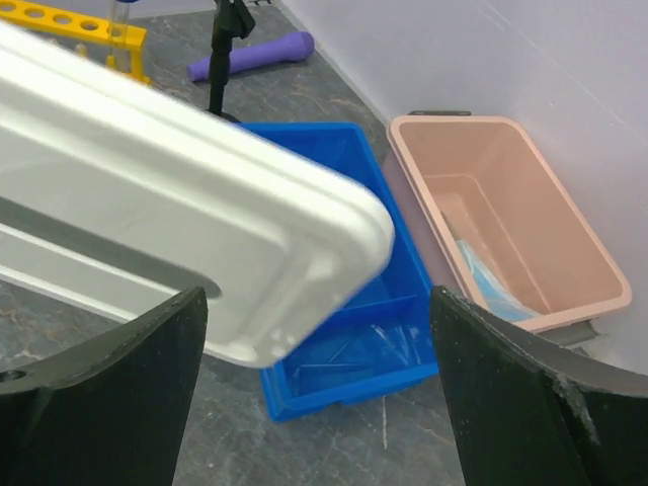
Input: Is the light-blue mask neither left of the centre nor in the exact middle of the photo? Answer in JSON.
Output: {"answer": "yes"}
Input: Measuring horizontal pixel position from the image's left edge, is the light-blue mask nearer to that edge than the white lid? Answer in JSON.
Output: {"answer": "no"}
Input: If you stood where the camera is, facing the same way, which way, left or right, would you turn your head to look straight at the white lid? Answer in JSON.
Output: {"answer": "left"}
